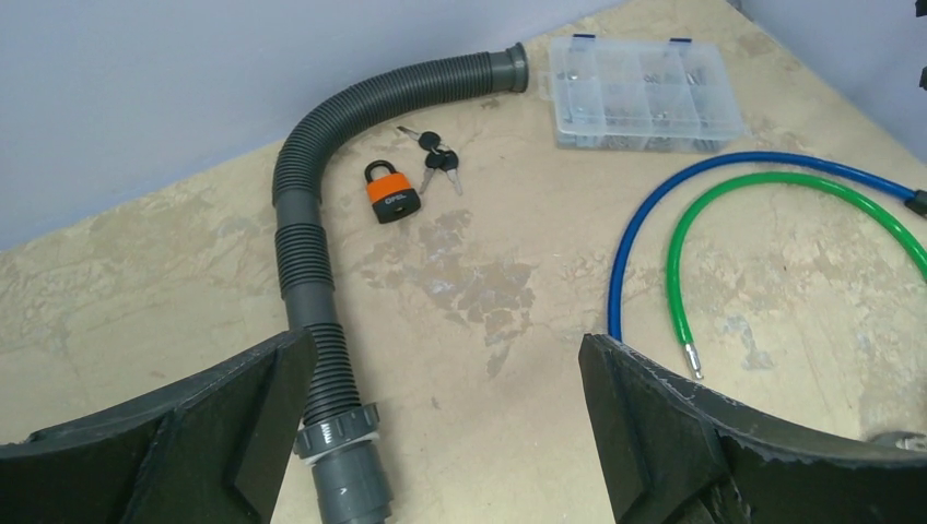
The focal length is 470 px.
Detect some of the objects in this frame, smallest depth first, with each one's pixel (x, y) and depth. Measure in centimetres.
1. gray corrugated drain hose: [339, 433], 33.5 cm
2. orange and black padlock: [392, 198], 46.3 cm
3. key: [434, 159], 50.7 cm
4. key: [450, 159], 51.0 cm
5. key: [427, 140], 51.9 cm
6. clear plastic organizer box: [671, 95], 52.4 cm

